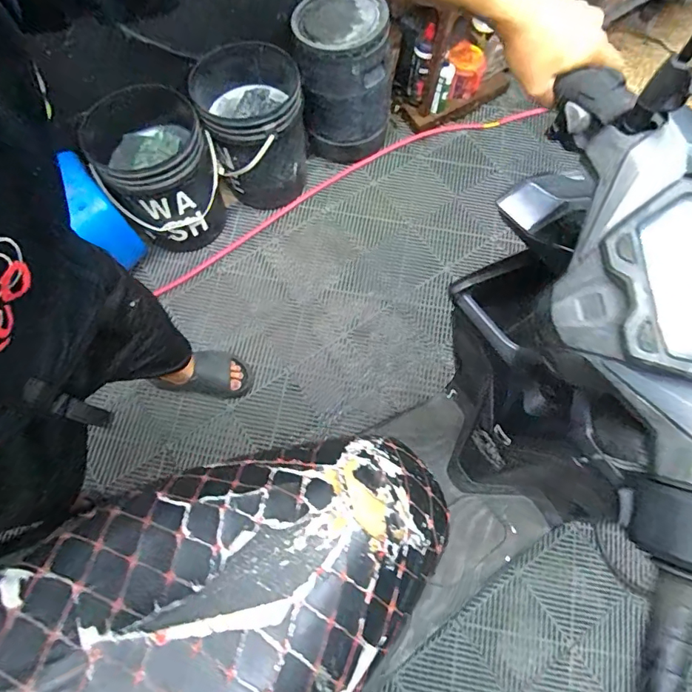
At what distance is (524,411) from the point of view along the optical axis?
737 mm

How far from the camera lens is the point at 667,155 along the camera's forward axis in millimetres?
385

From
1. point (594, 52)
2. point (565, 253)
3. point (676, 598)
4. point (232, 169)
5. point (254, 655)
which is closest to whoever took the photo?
point (676, 598)

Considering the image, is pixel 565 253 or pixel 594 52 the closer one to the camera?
pixel 594 52

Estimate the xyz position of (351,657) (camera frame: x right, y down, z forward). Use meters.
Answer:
(0.006, 0.341, 0.507)

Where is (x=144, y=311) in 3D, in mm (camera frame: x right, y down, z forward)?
(-297, -50, 684)

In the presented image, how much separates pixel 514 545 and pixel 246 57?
1.455 m

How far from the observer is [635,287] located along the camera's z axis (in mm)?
362

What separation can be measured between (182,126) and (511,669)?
1.658 metres

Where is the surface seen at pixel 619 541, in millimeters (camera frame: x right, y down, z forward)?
(708, 506, 1199)

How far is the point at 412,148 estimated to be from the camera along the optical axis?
1602mm

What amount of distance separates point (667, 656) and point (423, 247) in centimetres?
130.1

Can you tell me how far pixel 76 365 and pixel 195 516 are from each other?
22.4 centimetres

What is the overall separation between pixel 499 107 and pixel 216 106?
3.278ft

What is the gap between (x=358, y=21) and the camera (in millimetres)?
1288

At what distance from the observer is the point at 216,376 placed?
1299mm

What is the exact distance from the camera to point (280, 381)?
1.356m

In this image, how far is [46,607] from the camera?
18.32 inches

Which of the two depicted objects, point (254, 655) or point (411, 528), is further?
point (411, 528)

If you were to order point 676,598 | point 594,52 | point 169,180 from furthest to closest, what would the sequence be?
1. point 169,180
2. point 594,52
3. point 676,598

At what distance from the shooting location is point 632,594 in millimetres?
1163

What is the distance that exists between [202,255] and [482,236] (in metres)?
0.909
